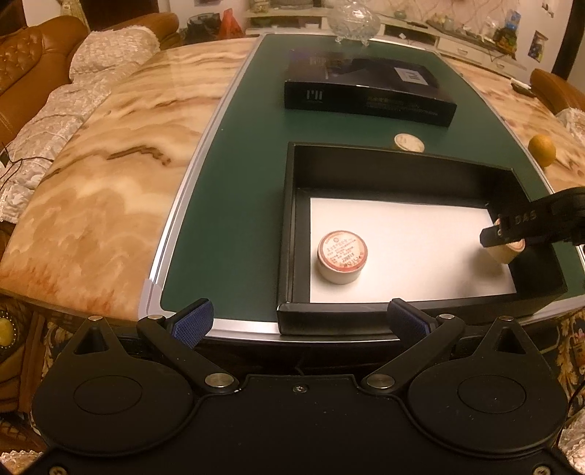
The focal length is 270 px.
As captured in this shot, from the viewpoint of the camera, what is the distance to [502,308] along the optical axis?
0.168 metres

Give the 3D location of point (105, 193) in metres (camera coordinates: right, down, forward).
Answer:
(-0.263, -0.057, 0.301)

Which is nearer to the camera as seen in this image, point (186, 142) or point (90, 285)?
point (90, 285)

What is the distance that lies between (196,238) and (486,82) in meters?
0.922

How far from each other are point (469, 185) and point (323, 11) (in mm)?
1994

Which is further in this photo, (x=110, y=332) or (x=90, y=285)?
(x=90, y=285)

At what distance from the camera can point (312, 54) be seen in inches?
16.42

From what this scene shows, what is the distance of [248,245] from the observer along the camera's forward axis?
0.248m

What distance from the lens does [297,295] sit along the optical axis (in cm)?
21.8

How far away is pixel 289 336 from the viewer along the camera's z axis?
0.199 metres

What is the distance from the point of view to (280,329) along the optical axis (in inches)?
7.41

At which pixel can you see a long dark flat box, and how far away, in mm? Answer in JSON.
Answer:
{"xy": [369, 93], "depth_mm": 351}

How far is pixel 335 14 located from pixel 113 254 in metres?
0.743

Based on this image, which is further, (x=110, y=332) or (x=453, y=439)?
(x=110, y=332)

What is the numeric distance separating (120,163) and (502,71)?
2.684 metres

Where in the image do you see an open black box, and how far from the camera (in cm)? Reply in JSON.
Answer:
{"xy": [288, 234], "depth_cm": 18.4}

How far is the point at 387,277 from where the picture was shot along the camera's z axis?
0.230 metres

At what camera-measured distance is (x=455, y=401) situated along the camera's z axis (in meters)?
0.048

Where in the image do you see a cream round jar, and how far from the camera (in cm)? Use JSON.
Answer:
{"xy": [506, 251], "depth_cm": 19.4}

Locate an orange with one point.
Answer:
(542, 149)

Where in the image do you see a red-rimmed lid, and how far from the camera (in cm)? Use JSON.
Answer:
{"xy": [342, 256], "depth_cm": 21.3}

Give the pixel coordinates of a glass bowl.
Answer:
(353, 18)

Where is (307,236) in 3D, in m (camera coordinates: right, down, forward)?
(0.008, 0.001, 0.252)
